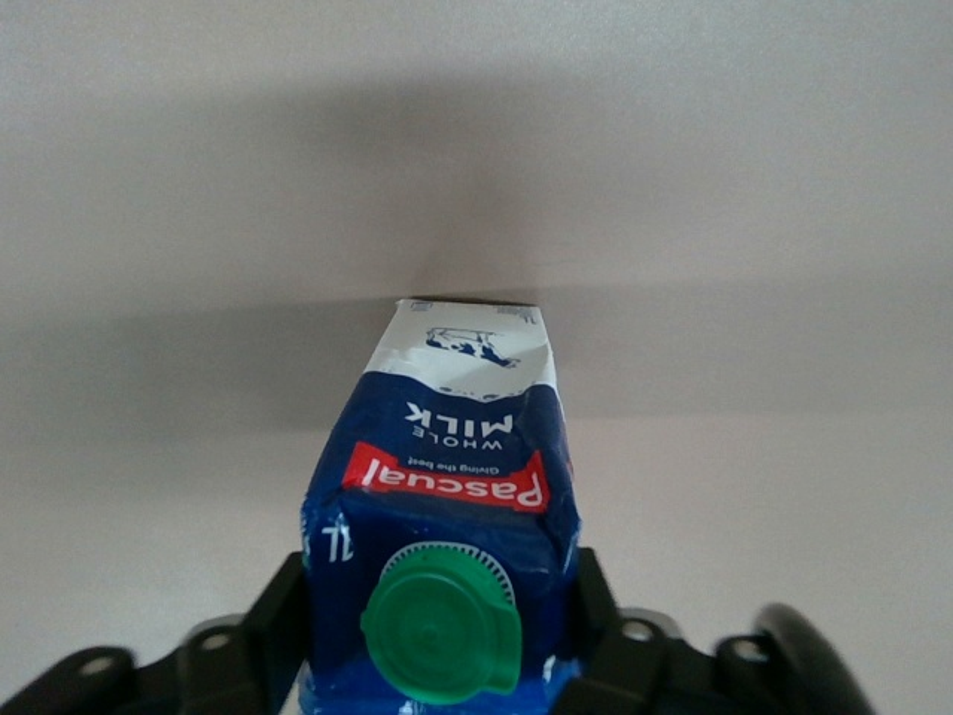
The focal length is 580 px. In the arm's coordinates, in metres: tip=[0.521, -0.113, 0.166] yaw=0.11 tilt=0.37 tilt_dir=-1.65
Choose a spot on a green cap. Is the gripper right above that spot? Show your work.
Green cap: at (441, 626)
Where the gripper would land: (477, 331)
Error right in the picture ~ 0.005 m, after correcting for the viewing angle (in raw pixels, the point is left of the landing spot)
Error up in the picture ~ 0.023 m, after correcting for the viewing angle (in raw pixels, the point is below the landing spot)
Picture right, in the arm's axes = (cos(yaw), sin(yaw)) = (cos(0.11), sin(0.11)) = (0.994, 0.110)
Picture up, in the arm's axes = (-sin(yaw), cos(yaw)) = (-0.110, 0.994)
Move = error right * picture right + error up * picture up = 0.005 * (0.994, 0.110) + 0.023 * (-0.110, 0.994) = (0.002, 0.023) m
Target = tip + move = (0.521, -0.113) + (0.002, 0.023) = (0.523, -0.090) m
Distance to move = sqrt(0.002**2 + 0.023**2) = 0.023 m
Lined up (within 0.02 m)? 0.023 >= 0.02, so no
